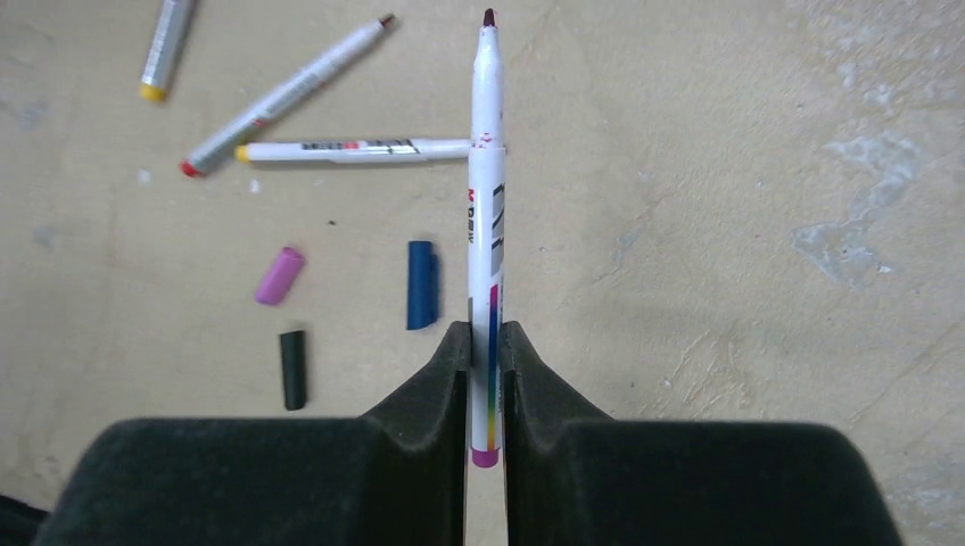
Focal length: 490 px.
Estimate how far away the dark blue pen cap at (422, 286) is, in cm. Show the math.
True size ≈ 4.0 cm
Opposite edges: (422, 328), (424, 242)
Apparent size = sqrt((424 - 422)^2 + (328 - 242)^2) = 86 px
Depth = focal length * true size / apparent size = 490 * 4.0 / 86 = 22.8 cm
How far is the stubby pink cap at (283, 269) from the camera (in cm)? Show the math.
True size ≈ 3.2 cm
Opposite edges: (264, 304), (295, 249)
Apparent size = sqrt((295 - 264)^2 + (304 - 249)^2) = 63 px
Depth = focal length * true size / apparent size = 490 * 3.2 / 63 = 24.9 cm
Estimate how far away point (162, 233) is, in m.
0.270
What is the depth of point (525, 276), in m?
0.225
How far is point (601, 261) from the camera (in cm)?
21.6
